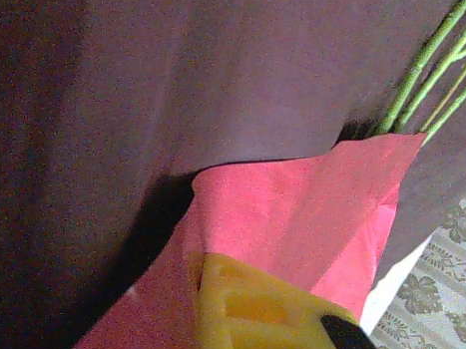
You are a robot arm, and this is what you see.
> aim check on the red sheet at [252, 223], tolerance 0.02 meters
Return JSON.
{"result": false}
> How far must the jaws travel forward to reach the level of the red sheet, in m? Return JSON.
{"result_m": 0.047}
> Along the approach axis only, how far from the fingertips to the thin stem at [425, 54], in m? Return JSON.
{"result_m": 0.146}
> What is the forward (approach-axis) distance from the jaw tips to the green stem at [457, 52], in m? Return JSON.
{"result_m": 0.174}
